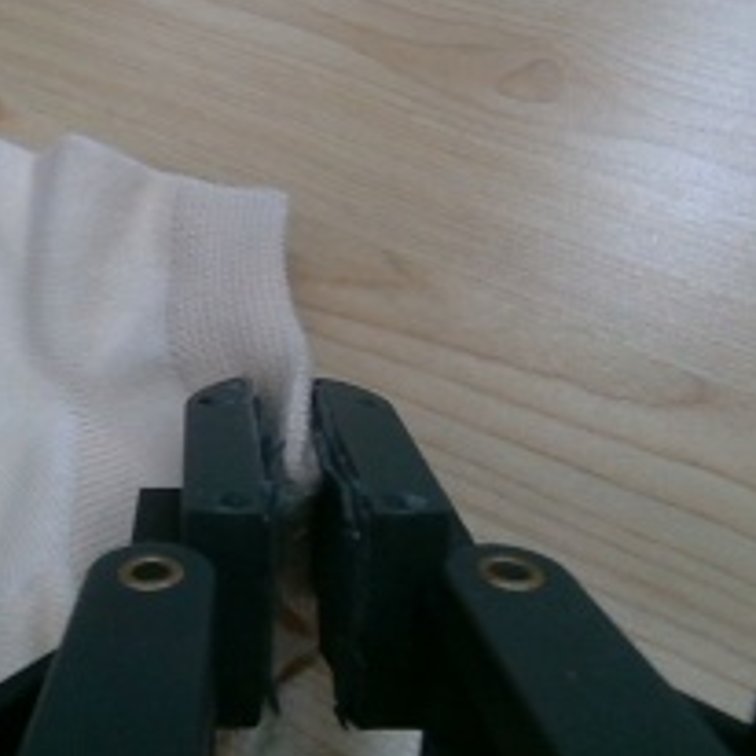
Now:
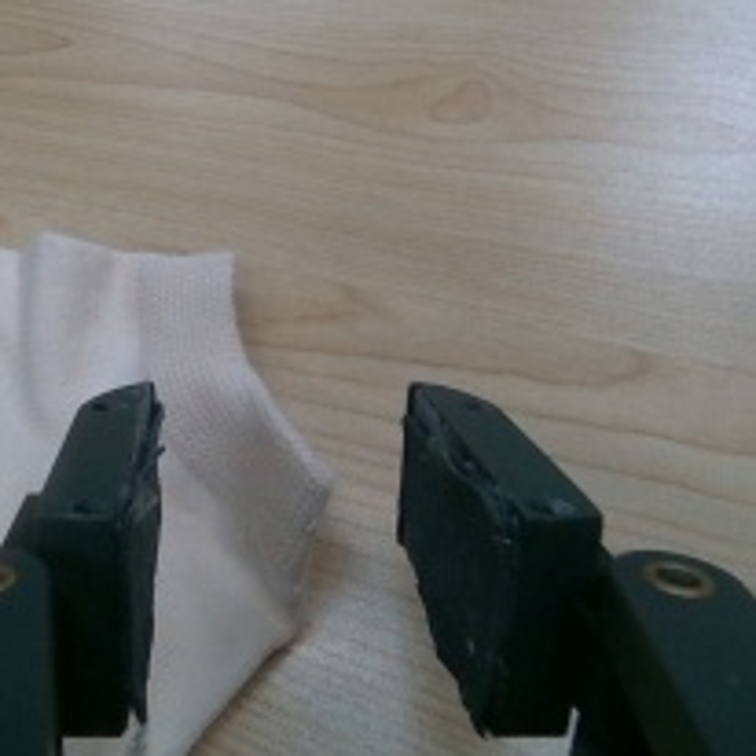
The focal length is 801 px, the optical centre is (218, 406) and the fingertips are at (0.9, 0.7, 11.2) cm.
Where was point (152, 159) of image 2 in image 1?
[187, 77]
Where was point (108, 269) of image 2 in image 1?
[140, 189]
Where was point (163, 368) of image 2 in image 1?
[195, 313]
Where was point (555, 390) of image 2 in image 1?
[608, 405]
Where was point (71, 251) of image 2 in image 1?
[100, 161]
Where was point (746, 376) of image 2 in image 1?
out of view
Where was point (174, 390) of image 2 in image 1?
[204, 341]
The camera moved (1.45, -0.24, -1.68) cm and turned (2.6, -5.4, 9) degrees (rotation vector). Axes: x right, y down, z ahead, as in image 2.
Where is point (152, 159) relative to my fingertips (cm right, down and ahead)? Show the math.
Match in image 1: (187, 77)
Lens distortion: small
Corrected for the turn = (187, 77) rotated by (-2.6, 5.4, -9) degrees = (215, 122)
Parallax in x = 215 − 152 = 63 px
Pixels from centre = 215 − 218 = -3 px
Depth = (focal length × move right − pixels from centre × move ahead) ÷ parallax = (801 × 1.45 − (-3) × (-1.68)) ÷ 63 = (1161.45 − 5.04) ÷ 63 = 1156.41 ÷ 63 = 18.4 cm
Right of the camera = (x − centre x) × depth ÷ focal length = (152 − 218) × 18.4 ÷ 801 = -1.5 cm
Down from the camera = (y − centre y) × depth ÷ focal length = (159 − 406) × 18.4 ÷ 801 = -5.7 cm
Offset = (right, down, depth) − fingertips = (-1.5, -5.7, 18.4) − (0.9, 0.7, 11.2) = (-2.4, -6.4, 7.2) cm
Is that point where the fingertips would close? no
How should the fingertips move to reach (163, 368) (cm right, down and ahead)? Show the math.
Match in image 1: (195, 313)
Lens distortion: small
Corrected for the turn = (195, 313) rotated by (-2.6, 5.4, -9) degrees = (259, 348)
Parallax in x = 259 − 163 = 96 px
Pixels from centre = 259 − 218 = 41 px
Depth = (focal length × move right − pixels from centre × move ahead) ÷ parallax = (801 × 1.45 − 41 × (-1.68)) ÷ 96 = (1161.45 − (-68.88)) ÷ 96 = 1230.33 ÷ 96 = 12.8 cm
Right of the camera = (x − centre x) × depth ÷ focal length = (163 − 218) × 12.8 ÷ 801 = -0.9 cm
Down from the camera = (y − centre y) × depth ÷ focal length = (368 − 406) × 12.8 ÷ 801 = -0.6 cm
Offset = (right, down, depth) − fingertips = (-0.9, -0.6, 12.8) − (0.9, 0.7, 11.2) = (-1.8, -1.3, 1.6) cm
Is that point where the fingertips would close? no
